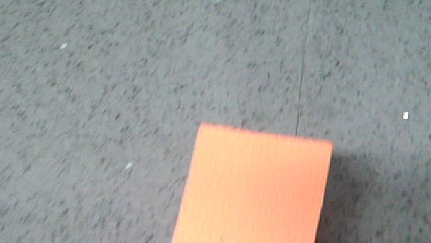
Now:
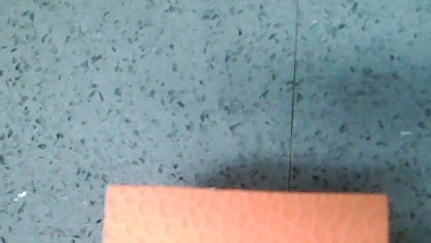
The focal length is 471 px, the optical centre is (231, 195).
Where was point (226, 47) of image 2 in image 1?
[258, 85]
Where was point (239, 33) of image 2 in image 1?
[267, 77]
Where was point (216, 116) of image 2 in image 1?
[250, 123]
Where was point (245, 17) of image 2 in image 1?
[271, 68]
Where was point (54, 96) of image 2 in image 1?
[153, 108]
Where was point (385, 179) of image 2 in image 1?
[351, 163]
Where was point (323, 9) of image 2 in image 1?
[318, 65]
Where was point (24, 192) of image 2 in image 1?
[131, 162]
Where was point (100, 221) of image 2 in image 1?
[176, 181]
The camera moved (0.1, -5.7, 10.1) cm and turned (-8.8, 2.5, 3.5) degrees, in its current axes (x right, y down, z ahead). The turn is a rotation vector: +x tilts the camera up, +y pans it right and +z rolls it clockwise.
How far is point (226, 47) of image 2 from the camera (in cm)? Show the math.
Match in image 1: (258, 85)
Lens distortion: small
Corrected for the turn = (258, 85) rotated by (8.8, -2.5, -3.5) degrees = (229, 5)
Shift in y = 5 - 47 = -42 px
Pixels from centre = 5 - 195 = -190 px
Depth = (focal length * move down - pixels from centre * move ahead) / shift = (471 * (-5.7) - (-190) * 10.1) / (-42) = (-2684.7 - (-1919)) / (-42) = -765.7 / (-42) = 18.2 cm
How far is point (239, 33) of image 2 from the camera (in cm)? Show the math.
Match in image 1: (267, 77)
Lens distortion: small
Corrected for the turn = (267, 77) rotated by (8.8, -2.5, -3.5) degrees = (238, -5)
Shift in y = -5 - 33 = -38 px
Pixels from centre = -5 - 195 = -200 px
Depth = (focal length * move down - pixels from centre * move ahead) / shift = (471 * (-5.7) - (-200) * 10.1) / (-38) = (-2684.7 - (-2020)) / (-38) = -664.7 / (-38) = 17.5 cm
